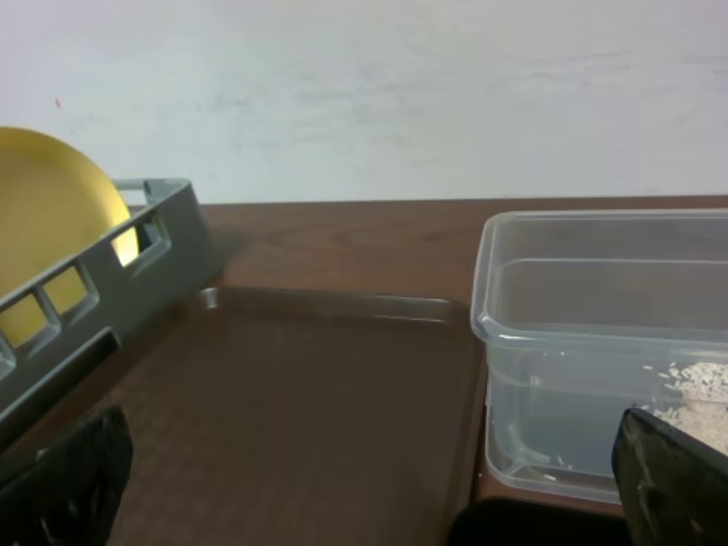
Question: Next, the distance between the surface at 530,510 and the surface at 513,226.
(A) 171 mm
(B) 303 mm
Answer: (A)

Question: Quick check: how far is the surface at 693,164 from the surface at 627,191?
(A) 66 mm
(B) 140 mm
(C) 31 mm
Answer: (A)

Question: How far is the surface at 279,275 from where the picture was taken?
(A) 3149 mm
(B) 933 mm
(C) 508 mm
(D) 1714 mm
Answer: (C)

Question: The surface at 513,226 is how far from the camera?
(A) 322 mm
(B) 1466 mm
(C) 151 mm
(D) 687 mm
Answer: (A)

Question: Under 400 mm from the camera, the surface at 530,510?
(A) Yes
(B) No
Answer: (A)

